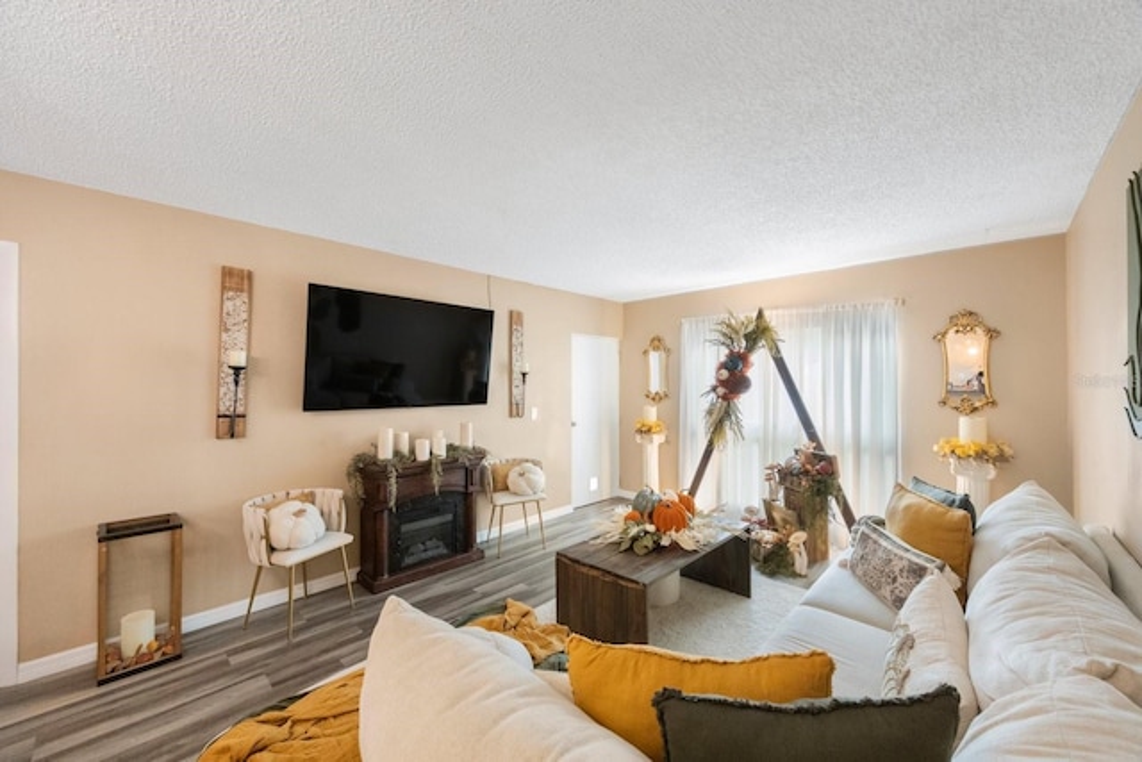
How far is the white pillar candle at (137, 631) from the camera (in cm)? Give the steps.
Edge pixels: (134, 611), (134, 656)
True size ≈ 23.9 cm
Size in the image = 656 - 611 = 45 px
Focal length ≈ 440 px
Distance from the camera = focal length * true size / size in the image = 440 * 23.9 / 45 = 233.7 cm
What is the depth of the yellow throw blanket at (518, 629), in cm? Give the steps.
Edge pixels: (465, 625), (569, 634)
True size ≈ 38.2 cm
Size in the image = sqrt((569 - 465)^2 + (634 - 625)^2) = 104 px
Distance from the camera = focal length * true size / size in the image = 440 * 38.2 / 104 = 161.6 cm
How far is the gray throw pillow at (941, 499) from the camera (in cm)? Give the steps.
Edge pixels: (912, 476), (977, 519)
True size ≈ 39.2 cm
Size in the image = sqrt((977 - 912)^2 + (519 - 476)^2) = 78 px
Distance from the camera = focal length * true size / size in the image = 440 * 39.2 / 78 = 221.1 cm
